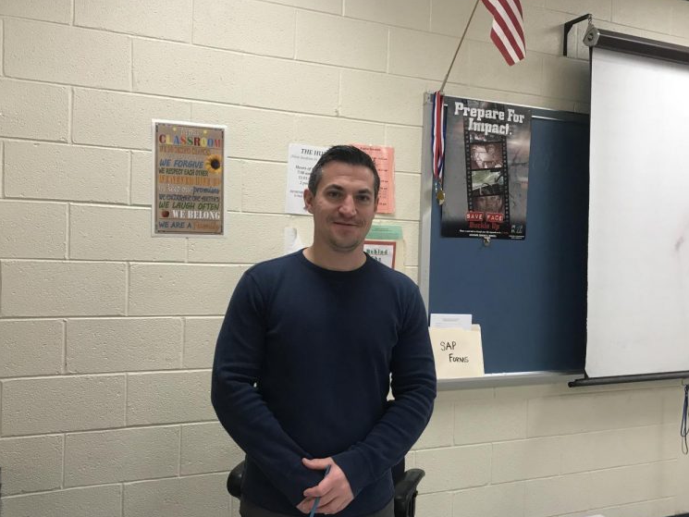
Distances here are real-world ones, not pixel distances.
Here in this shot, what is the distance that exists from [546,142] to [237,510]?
6.78 feet

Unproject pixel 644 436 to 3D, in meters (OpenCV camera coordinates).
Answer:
(1.54, 0.92, 3.01)

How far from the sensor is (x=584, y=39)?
8.73ft

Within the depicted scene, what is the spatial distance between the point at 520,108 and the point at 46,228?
198cm

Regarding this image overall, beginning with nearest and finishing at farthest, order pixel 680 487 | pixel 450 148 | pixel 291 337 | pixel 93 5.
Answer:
1. pixel 291 337
2. pixel 93 5
3. pixel 450 148
4. pixel 680 487

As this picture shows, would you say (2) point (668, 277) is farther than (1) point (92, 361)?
Yes

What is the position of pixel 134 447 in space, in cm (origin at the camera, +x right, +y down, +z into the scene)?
(-76, 68, 219)

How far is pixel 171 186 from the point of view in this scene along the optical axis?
2216 mm

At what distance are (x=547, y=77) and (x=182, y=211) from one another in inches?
69.2

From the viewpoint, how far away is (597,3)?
2.84 metres

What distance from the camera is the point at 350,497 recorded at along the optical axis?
1443mm

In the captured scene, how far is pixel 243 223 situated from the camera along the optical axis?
7.61 feet

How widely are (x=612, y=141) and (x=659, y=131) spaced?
30cm

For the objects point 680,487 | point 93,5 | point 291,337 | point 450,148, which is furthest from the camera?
point 680,487

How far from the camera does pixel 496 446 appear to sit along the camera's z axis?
271 cm

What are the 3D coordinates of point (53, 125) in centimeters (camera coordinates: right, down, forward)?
(-98, -45, 208)

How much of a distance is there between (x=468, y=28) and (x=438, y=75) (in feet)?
0.86

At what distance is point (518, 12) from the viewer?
238cm

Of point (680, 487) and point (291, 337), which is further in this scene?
point (680, 487)

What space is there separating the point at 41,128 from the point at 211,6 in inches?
29.1

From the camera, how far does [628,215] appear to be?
2793 mm

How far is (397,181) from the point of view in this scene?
2.53 meters

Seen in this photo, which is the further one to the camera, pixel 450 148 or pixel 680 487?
pixel 680 487
